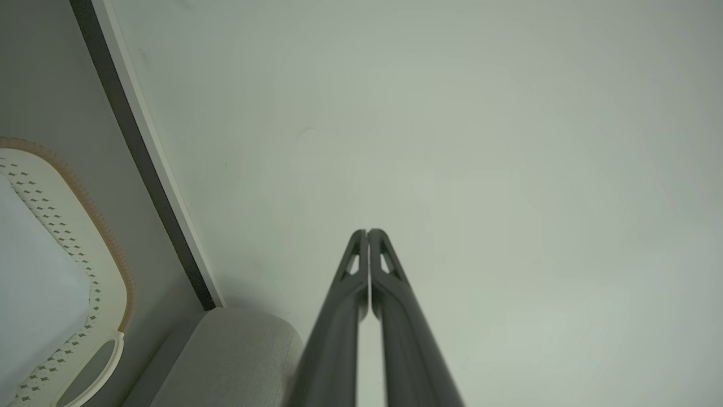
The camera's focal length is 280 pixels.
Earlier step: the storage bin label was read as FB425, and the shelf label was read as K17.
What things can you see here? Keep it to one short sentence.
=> A pale wall or panel, a white perforated basket with a tan rim, a rounded grey object, a dark strip, and two gripper fingers.
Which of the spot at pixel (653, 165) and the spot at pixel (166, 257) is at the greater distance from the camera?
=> The spot at pixel (166, 257).
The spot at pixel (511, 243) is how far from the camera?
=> 66.5 cm.
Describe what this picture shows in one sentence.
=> Two grey gripper fingers point toward a large, plain pale surface, with a white basket-like container at the left edge and a rounded grey object near the bottom.
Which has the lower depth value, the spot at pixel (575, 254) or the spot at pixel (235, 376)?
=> The spot at pixel (235, 376).
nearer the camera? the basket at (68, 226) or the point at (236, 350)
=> The basket.
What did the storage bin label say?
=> FB425
